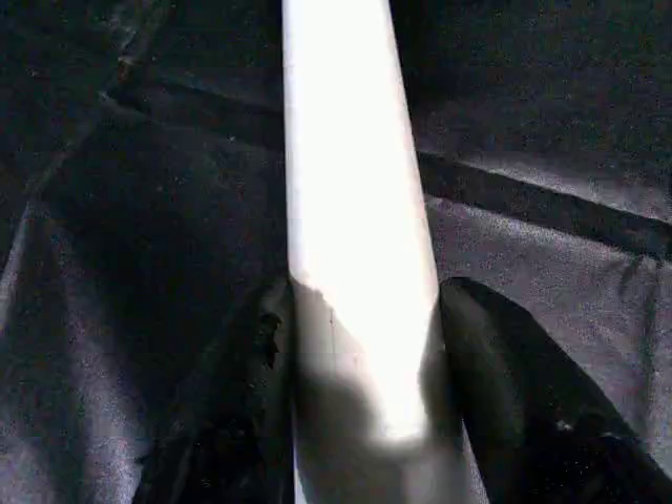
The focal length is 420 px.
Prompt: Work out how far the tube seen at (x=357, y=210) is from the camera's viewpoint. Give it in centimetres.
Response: Roughly 10.3 cm from the viewpoint.

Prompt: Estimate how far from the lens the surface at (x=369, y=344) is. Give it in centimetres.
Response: The surface at (x=369, y=344) sits about 9.2 cm away.

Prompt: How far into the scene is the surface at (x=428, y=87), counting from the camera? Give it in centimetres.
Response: The camera is 17.1 cm from the surface at (x=428, y=87).

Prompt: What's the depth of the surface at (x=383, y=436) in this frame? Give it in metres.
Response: The surface at (x=383, y=436) sits about 0.087 m away.

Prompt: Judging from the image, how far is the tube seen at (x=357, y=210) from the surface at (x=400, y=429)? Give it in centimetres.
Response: That's roughly 5.1 cm.

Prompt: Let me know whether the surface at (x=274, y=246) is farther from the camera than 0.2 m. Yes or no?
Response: no

